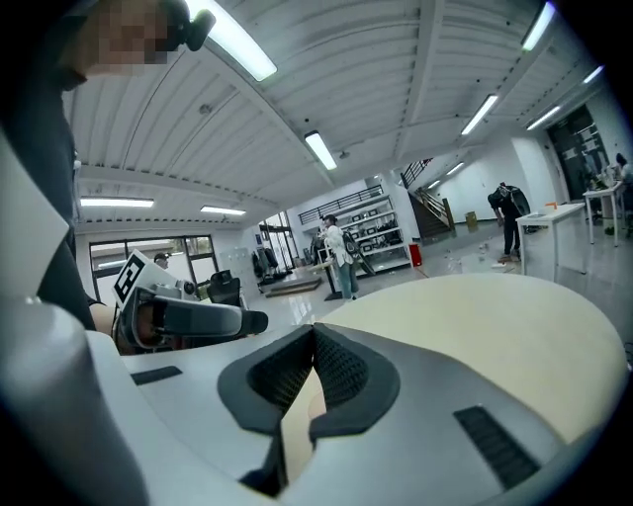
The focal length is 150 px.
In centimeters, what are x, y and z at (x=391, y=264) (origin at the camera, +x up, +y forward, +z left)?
(-39.6, 352.7, -198.0)

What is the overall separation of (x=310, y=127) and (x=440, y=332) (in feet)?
9.016

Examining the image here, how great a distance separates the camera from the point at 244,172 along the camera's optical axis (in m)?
2.606

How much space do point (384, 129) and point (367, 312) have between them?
331.3cm

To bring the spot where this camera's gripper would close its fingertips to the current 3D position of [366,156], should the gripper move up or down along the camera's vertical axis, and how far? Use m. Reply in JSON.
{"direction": "up", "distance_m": 2.332}

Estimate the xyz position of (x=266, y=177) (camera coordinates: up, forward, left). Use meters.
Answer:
(1.590, 3.053, 1.036)

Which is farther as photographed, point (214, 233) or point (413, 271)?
point (214, 233)

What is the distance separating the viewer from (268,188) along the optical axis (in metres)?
3.592

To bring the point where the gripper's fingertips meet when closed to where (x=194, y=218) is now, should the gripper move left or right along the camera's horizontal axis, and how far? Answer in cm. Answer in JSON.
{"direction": "left", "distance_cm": 338.2}

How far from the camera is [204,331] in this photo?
10.3 centimetres

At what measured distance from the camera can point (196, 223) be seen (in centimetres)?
378.2

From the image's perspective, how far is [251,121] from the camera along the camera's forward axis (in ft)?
4.960

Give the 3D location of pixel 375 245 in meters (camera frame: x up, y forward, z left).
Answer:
(0.085, 3.736, -1.627)

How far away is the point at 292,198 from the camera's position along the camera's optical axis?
4.597 meters

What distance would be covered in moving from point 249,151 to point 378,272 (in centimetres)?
382.6

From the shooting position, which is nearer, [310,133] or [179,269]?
[310,133]

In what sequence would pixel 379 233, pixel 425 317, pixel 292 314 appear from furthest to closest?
pixel 379 233
pixel 292 314
pixel 425 317

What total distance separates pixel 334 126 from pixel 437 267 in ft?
10.939

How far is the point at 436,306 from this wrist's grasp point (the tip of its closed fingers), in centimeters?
61.5

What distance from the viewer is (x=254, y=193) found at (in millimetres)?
3580

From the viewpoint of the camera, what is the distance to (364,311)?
2.057 ft

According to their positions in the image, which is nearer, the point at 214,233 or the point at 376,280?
the point at 376,280

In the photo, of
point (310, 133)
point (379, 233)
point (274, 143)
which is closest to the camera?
point (310, 133)

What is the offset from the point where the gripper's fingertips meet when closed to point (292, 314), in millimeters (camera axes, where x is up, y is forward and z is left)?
(-1269, 2718, 412)

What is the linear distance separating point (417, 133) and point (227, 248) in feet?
20.580

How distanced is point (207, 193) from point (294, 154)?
1.880 m

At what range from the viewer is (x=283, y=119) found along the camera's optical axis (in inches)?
59.47
